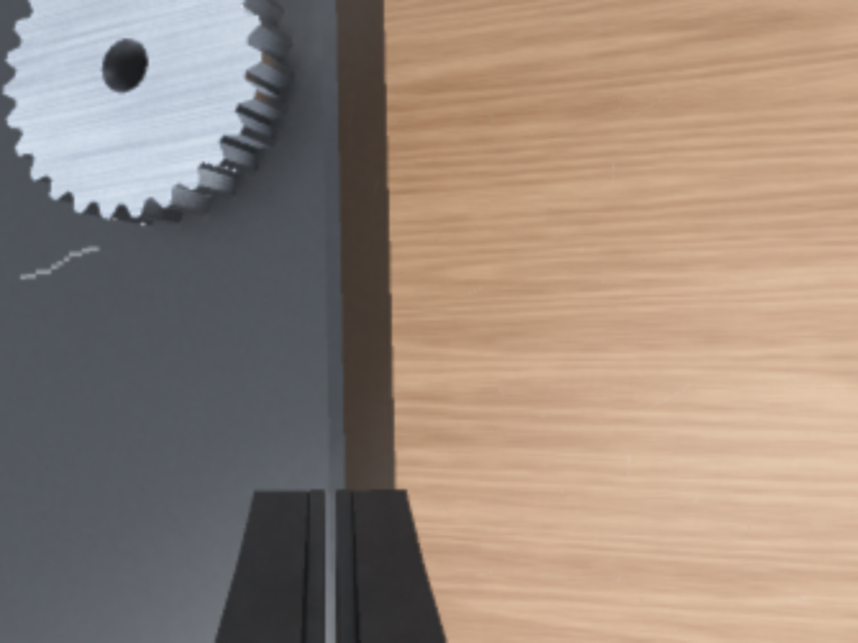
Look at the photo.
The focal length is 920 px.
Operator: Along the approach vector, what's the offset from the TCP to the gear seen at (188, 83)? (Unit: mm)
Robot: The gear seen at (188, 83) is 91 mm ahead.
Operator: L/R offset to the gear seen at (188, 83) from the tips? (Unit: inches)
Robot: My estimate is 1.0 in left.
